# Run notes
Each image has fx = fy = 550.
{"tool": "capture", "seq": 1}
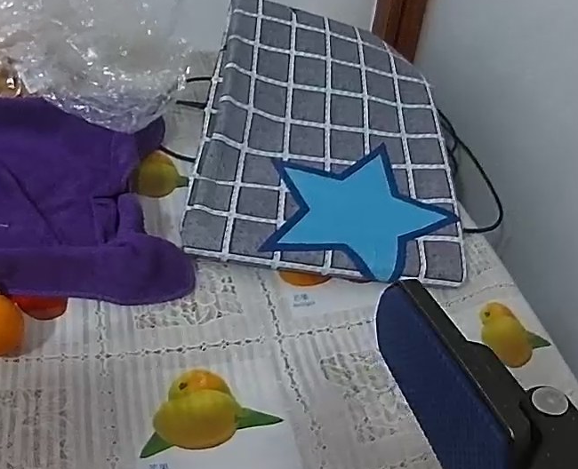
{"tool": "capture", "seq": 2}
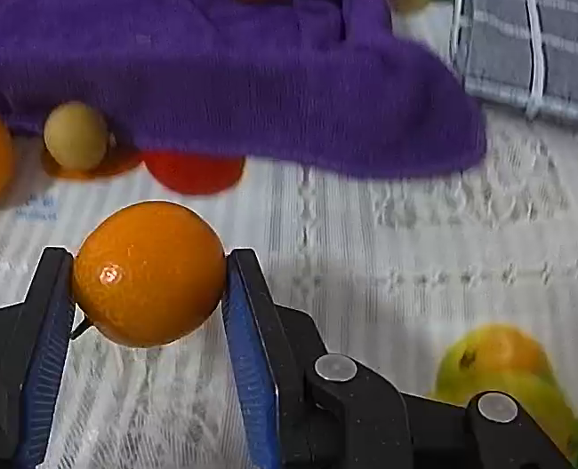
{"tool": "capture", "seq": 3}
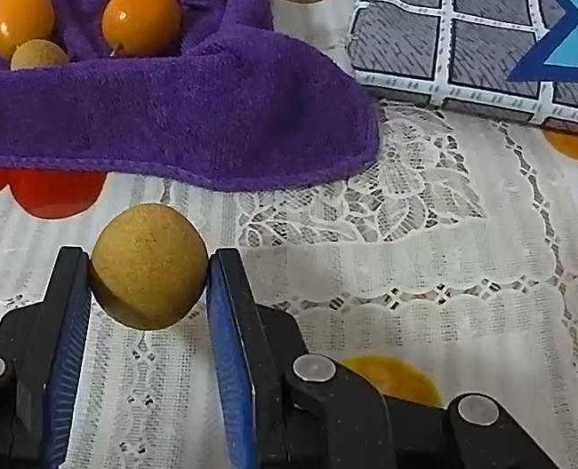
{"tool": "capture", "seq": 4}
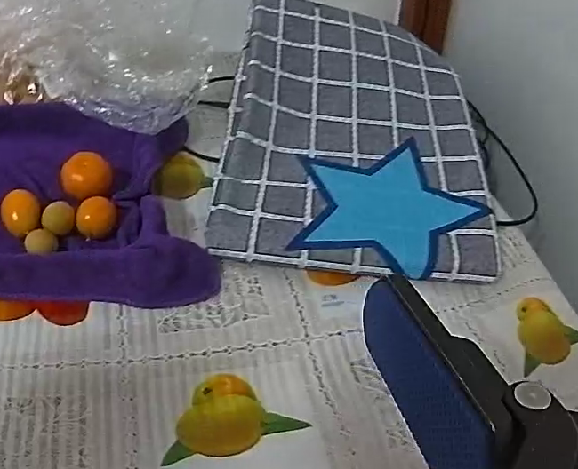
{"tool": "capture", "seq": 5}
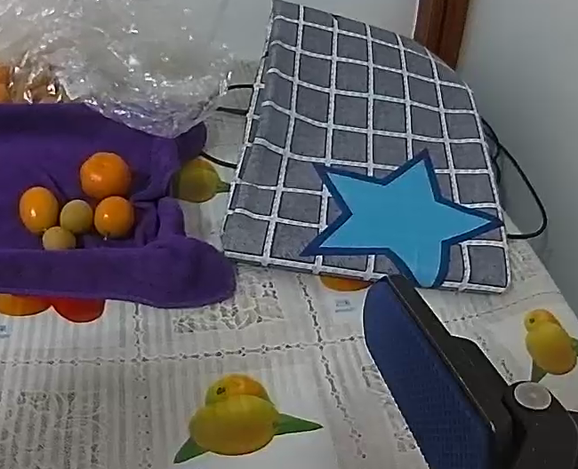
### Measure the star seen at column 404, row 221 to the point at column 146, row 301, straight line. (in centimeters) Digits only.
21.6

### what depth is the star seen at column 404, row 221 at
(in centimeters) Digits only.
45.0

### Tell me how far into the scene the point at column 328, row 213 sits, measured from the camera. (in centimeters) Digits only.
45.2

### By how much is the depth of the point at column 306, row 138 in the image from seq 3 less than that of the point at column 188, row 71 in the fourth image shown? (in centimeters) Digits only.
31.9

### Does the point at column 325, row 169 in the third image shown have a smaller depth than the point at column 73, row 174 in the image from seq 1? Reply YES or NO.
YES

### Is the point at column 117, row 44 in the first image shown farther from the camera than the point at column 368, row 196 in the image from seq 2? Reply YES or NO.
YES

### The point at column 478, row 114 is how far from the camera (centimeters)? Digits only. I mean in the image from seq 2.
20.5

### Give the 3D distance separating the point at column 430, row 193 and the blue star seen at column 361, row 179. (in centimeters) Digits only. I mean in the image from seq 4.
6.2

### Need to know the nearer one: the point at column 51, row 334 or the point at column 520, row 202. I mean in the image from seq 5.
point at column 51, row 334

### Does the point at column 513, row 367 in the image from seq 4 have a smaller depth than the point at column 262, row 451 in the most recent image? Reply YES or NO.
NO

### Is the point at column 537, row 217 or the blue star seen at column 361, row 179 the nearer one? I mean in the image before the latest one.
blue star seen at column 361, row 179

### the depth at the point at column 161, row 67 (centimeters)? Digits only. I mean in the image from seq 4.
49.7

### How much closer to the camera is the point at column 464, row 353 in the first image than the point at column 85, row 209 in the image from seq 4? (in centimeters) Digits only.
30.2

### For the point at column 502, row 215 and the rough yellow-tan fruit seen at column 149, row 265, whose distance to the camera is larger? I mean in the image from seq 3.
point at column 502, row 215

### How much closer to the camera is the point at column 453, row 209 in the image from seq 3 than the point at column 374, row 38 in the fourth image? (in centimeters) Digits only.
39.6

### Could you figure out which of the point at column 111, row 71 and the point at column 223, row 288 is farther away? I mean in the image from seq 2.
point at column 111, row 71

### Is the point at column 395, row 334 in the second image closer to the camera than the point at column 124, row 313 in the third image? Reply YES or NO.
NO

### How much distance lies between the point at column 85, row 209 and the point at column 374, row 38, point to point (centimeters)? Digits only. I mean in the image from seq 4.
35.9

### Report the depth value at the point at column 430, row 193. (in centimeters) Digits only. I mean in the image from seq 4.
46.2

